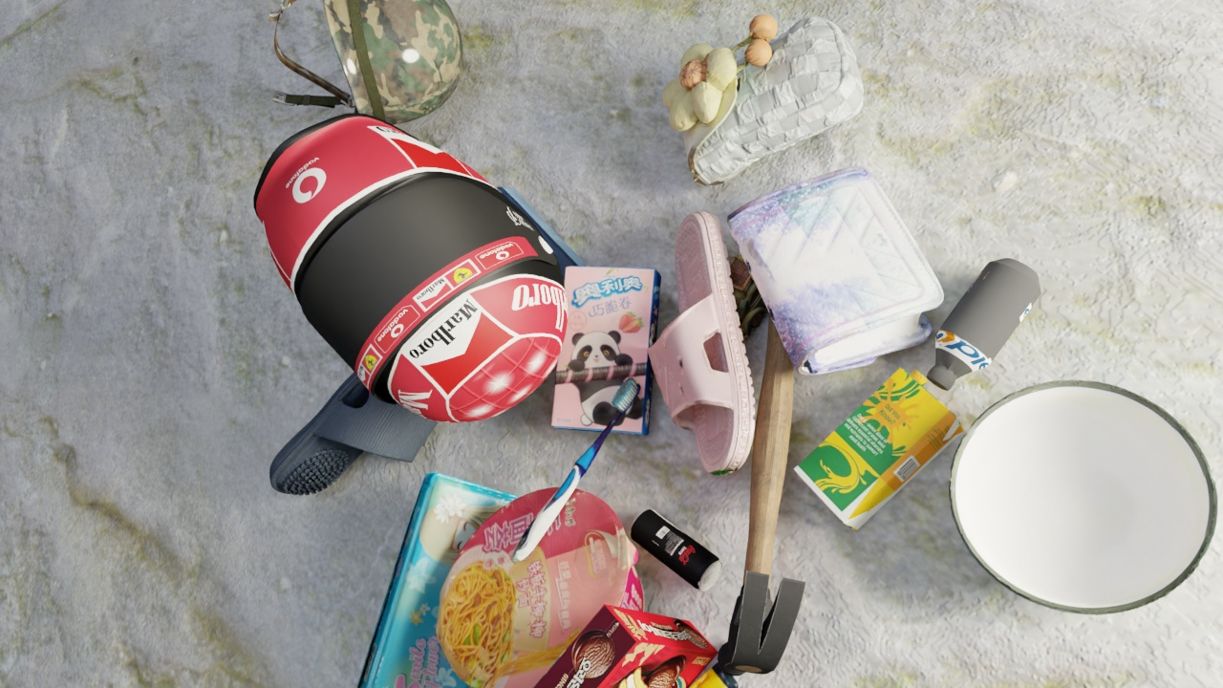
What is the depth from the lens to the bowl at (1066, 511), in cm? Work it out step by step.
Edge pixels: (949, 496), (1216, 496)
Physical size across the view ~ 18.2 cm
Size in pixels = 1216 - 949 = 267 px
Focal length ~ 880 px
Depth = focal length * physical size / size in pixels = 880 * 18.2 / 267 = 60.0 cm
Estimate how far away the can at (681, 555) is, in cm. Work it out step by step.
Edge pixels: (635, 519), (718, 579)
Physical size across the view ~ 8.7 cm
Size in pixels = sqrt((718 - 635)**2 + (579 - 519)**2) = 102 px
Depth = focal length * physical size / size in pixels = 880 * 8.7 / 102 = 75.1 cm
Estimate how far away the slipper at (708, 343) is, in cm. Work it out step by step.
Edge pixels: (686, 215), (734, 471)
Physical size across the view ~ 22.4 cm
Size in pixels = sqrt((734 - 686)**2 + (471 - 215)**2) = 260 px
Depth = focal length * physical size / size in pixels = 880 * 22.4 / 260 = 75.8 cm
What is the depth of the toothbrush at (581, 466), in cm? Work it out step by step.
Edge pixels: (635, 380), (519, 561)
Physical size across the view ~ 18.3 cm
Size in pixels = sqrt((635 - 519)**2 + (561 - 380)**2) = 215 px
Depth = focal length * physical size / size in pixels = 880 * 18.3 / 215 = 74.9 cm
